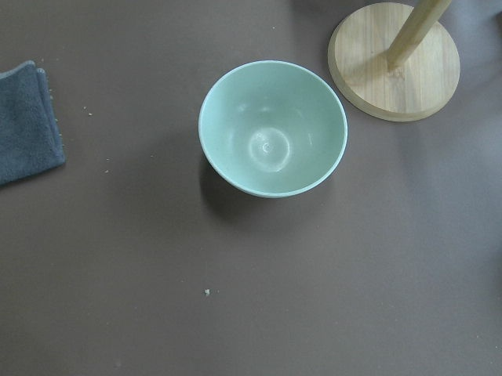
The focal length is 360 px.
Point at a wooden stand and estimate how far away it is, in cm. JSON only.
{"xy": [394, 62], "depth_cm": 39.3}
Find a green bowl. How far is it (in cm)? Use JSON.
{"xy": [272, 121], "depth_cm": 37.1}
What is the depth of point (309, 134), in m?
0.36
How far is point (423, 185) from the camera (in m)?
0.38
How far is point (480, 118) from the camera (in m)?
0.40
